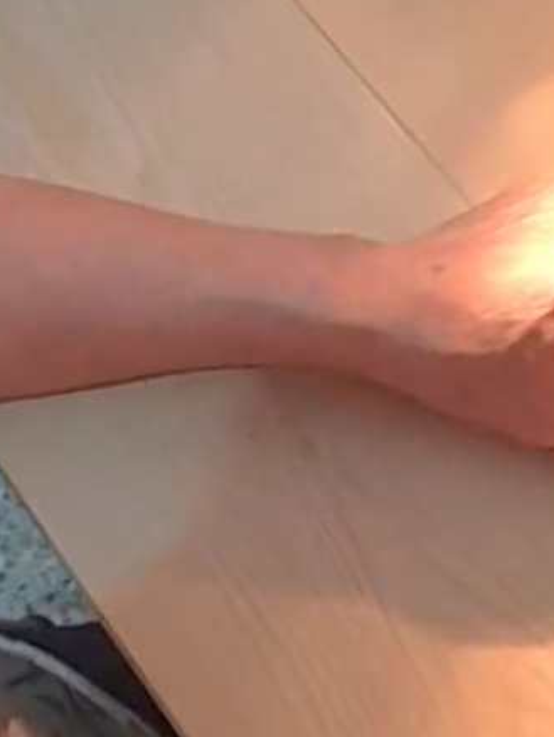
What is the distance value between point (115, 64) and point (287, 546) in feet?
0.651

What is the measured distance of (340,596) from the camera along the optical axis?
0.350 m

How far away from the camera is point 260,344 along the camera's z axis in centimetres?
32.8

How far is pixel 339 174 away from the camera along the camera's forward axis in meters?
0.380

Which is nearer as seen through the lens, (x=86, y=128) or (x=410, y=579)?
(x=410, y=579)

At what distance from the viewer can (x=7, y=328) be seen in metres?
0.320

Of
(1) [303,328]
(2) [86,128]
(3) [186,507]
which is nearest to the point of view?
(1) [303,328]

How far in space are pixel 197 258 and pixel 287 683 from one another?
145 mm

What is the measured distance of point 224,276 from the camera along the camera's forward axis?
320mm

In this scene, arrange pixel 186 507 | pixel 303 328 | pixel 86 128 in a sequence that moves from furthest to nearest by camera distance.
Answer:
pixel 86 128, pixel 186 507, pixel 303 328

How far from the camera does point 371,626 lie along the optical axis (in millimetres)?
348

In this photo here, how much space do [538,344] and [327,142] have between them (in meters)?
0.123

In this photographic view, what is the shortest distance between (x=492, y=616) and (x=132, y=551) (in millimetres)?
125

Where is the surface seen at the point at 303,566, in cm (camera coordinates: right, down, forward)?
(0.9, 6.8, 35.1)

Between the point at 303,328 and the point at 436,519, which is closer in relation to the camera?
the point at 303,328

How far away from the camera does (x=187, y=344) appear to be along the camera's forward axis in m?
0.333

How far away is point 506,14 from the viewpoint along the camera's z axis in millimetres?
407

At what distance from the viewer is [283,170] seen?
15.04 inches

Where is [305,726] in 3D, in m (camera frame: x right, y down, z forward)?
(0.010, 0.118, 0.340)

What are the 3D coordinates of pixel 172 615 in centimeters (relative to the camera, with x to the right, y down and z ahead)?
(-3.5, 8.4, 34.7)

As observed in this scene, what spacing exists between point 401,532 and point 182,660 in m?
0.086

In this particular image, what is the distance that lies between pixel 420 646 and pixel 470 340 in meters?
0.109
